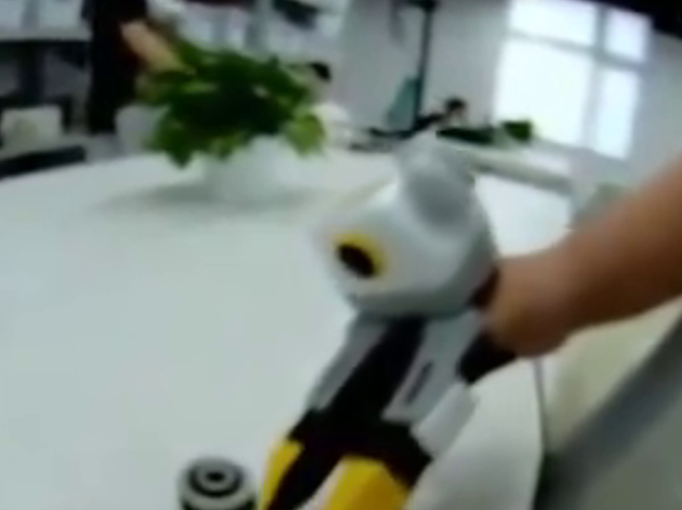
Work out how much farther point [188, 151] lies from the camera than point [498, 392] does. [m] -> 0.474
Check whether the distance from the camera to point [633, 474] is below 0.2 meters. Yes or no? -> No.
What depth does the camera see point [565, 107] at? [m] -> 4.463
